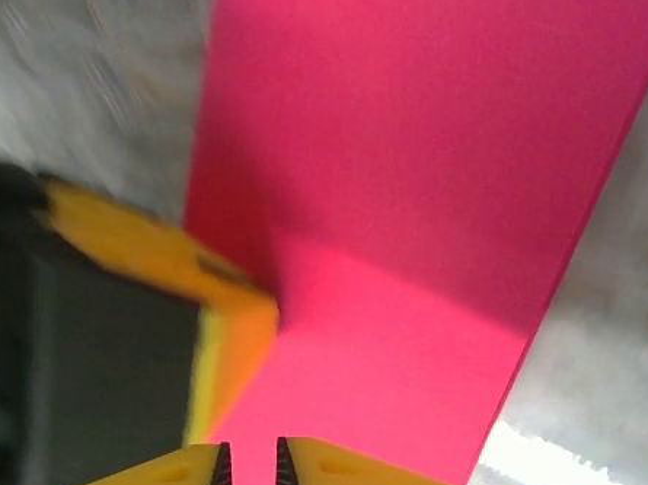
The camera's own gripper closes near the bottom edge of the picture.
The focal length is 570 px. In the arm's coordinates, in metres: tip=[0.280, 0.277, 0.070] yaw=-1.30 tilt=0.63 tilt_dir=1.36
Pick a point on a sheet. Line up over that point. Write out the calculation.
Sheet: pixel (436, 120)
Spot straight below the gripper: (380, 358)
Offset right in the image ~ 0.013 m
Offset up in the image ~ 0.058 m
Image right, in the arm's axes = (cos(yaw), sin(yaw)) = (cos(-1.30), sin(-1.30)) = (0.267, -0.964)
Image up, in the arm's axes = (-sin(yaw), cos(yaw)) = (0.964, 0.267)
Move = offset right * image right + offset up * image up = 0.013 * (0.267, -0.964) + 0.058 * (0.964, 0.267) = (0.059, 0.003) m
Target = tip + move = (0.280, 0.277) + (0.059, 0.003) = (0.339, 0.280) m
Distance to move = sqrt(0.059**2 + 0.003**2) = 0.059 m
Lined up already (within 0.02 m)? 0.059 >= 0.02, so no
